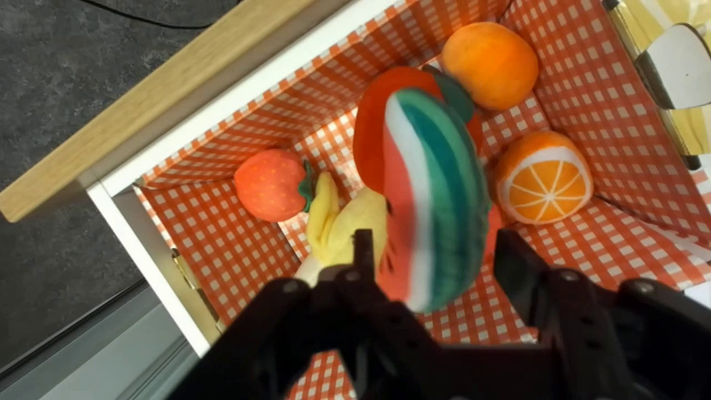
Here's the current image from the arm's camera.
Could you estimate how far point x=301, y=132 is from the camera? I need it in meters.

0.297 m or so.

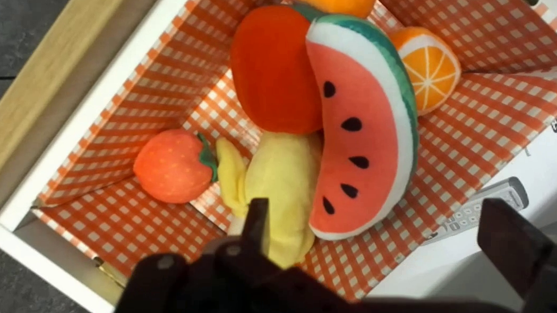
Could you estimate how far point x=37, y=2 is from the camera? I need it in meters.

0.999 m or so.

